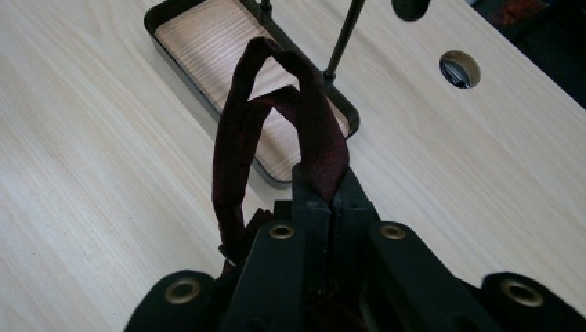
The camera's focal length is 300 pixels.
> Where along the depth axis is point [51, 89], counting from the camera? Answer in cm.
roughly 26.4 centimeters
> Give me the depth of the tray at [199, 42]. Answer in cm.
roughly 28.7 centimeters
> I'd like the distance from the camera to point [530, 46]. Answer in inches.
roughly 48.3 inches
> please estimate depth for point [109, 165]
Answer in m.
roughly 0.252 meters
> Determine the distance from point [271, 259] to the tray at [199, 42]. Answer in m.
roughly 0.277 meters
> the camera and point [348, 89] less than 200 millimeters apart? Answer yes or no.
no
